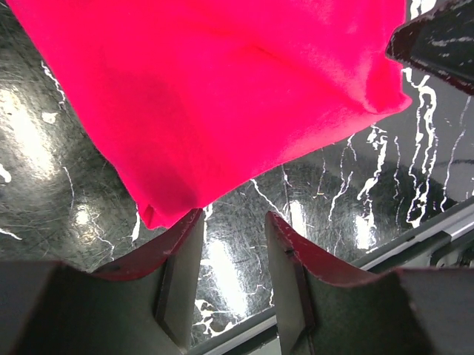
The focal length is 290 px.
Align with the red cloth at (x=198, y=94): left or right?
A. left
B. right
A. left
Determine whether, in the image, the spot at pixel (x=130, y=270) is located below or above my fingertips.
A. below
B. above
A. below
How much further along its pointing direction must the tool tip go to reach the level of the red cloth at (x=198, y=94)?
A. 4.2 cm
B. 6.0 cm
A. 4.2 cm
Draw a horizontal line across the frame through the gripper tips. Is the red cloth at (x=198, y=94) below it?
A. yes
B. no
B. no
